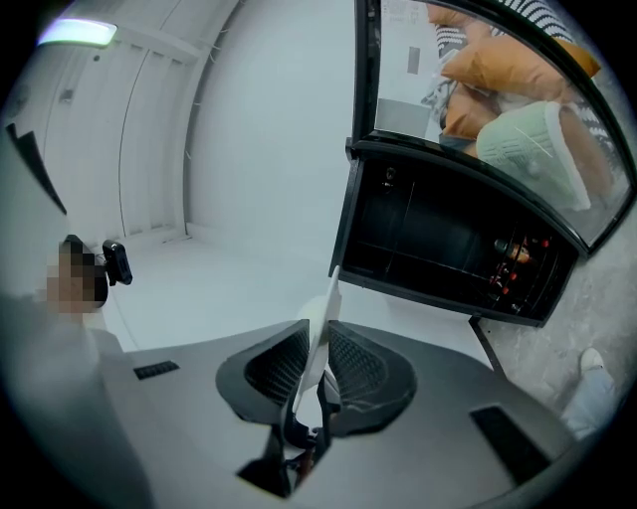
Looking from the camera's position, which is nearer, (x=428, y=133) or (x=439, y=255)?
(x=428, y=133)

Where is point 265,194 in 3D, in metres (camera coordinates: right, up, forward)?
(-0.335, 0.356, 0.894)

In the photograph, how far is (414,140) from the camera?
0.718 feet

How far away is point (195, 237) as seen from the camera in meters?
1.23

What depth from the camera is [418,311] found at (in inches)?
29.93

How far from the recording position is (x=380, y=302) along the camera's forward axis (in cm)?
80.8

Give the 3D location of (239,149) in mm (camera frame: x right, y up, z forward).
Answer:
(-543, 696, 855)

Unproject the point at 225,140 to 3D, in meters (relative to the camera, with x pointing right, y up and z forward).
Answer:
(-0.687, 0.815, 0.864)

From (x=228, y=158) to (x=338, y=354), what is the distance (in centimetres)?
128.3

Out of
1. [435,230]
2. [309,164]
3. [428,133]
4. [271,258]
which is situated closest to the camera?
[428,133]

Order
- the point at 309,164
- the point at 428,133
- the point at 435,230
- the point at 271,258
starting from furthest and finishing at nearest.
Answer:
the point at 271,258, the point at 309,164, the point at 435,230, the point at 428,133

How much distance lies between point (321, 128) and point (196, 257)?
4.045ft

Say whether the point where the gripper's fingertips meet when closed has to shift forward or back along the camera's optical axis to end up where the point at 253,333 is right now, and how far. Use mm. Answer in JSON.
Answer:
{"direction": "back", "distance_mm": 29}

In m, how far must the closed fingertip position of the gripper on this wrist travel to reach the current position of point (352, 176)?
0.32

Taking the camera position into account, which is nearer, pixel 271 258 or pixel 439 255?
pixel 439 255

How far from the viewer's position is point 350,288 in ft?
2.94

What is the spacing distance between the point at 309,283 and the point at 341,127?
0.91 m

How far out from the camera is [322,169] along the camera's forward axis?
0.75m

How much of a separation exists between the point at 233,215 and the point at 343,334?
117.9 centimetres

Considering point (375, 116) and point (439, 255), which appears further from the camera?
point (439, 255)

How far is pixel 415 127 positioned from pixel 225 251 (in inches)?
53.28

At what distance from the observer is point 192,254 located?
1008mm

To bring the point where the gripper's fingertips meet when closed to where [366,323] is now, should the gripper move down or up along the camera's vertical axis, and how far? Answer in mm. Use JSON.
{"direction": "down", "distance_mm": 300}

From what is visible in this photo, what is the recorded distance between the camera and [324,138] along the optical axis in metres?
0.70

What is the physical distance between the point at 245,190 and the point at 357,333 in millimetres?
1095

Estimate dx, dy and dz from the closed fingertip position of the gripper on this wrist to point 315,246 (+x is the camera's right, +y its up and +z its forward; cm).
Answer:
(-1.2, 7.9, 78.5)

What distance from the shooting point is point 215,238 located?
114.1cm
